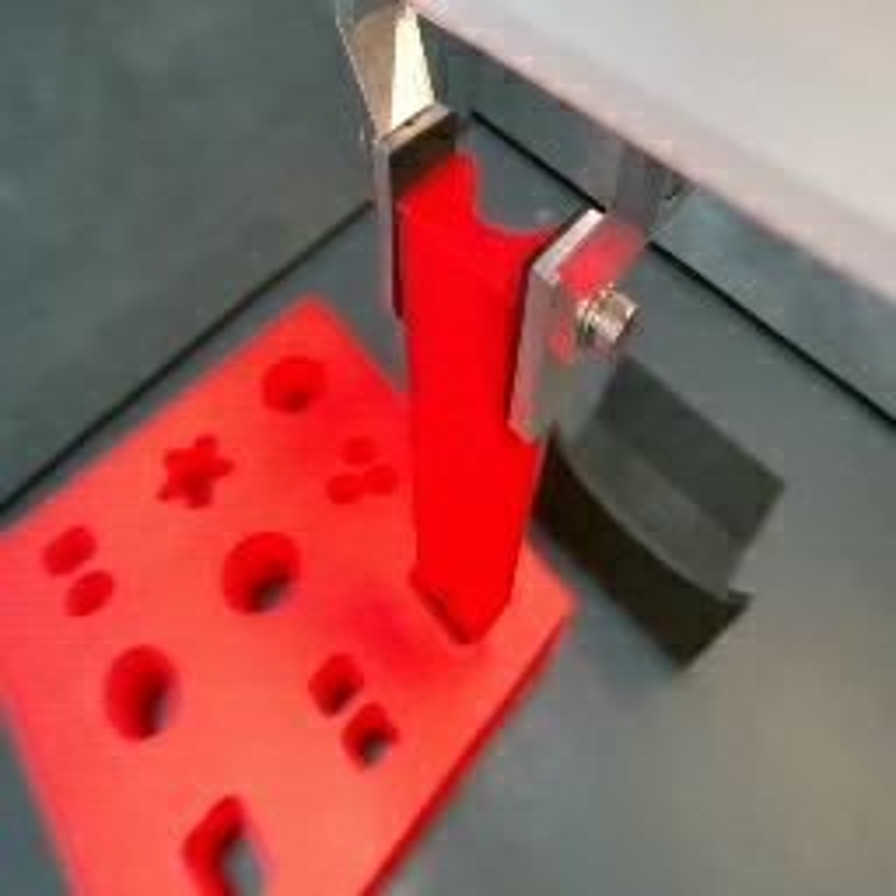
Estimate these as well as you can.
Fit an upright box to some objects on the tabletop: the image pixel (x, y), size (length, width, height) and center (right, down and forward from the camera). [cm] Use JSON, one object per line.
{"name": "black curved block", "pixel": [649, 495], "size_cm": [11.4, 10.9, 6.3], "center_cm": [13.0, 1.9, 33.7]}

